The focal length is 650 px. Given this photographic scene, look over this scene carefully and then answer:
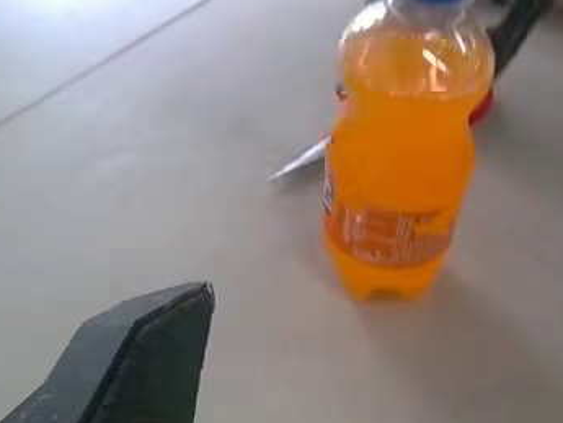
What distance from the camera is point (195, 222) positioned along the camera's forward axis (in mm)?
325

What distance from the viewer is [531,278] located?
0.969ft

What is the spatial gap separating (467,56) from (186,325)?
0.163 metres

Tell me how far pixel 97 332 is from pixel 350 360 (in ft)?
0.658

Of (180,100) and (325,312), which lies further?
(180,100)

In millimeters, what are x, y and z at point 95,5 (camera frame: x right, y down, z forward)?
(-125, -139, 473)

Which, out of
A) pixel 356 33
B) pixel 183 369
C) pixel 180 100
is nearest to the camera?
pixel 183 369

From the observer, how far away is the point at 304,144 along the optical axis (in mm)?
369

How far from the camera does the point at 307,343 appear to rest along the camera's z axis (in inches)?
10.73

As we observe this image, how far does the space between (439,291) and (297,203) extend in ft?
0.289

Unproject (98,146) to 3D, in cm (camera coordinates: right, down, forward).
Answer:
(-9.7, -3.4, 36.8)

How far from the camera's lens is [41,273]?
30.2cm

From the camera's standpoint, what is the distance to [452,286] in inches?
11.56

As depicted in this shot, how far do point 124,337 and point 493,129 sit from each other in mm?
339

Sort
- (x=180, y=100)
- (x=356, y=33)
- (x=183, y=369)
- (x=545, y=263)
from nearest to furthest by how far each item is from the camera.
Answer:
(x=183, y=369)
(x=356, y=33)
(x=545, y=263)
(x=180, y=100)

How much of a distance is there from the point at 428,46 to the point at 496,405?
0.470ft

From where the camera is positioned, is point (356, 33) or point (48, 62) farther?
point (48, 62)

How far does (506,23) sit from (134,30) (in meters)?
0.240

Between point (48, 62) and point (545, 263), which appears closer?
point (545, 263)

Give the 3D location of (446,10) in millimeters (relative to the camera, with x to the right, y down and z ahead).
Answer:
(54, -65, 210)

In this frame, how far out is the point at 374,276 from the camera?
269mm

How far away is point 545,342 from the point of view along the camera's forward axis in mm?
270

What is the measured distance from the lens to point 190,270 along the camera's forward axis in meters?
0.303
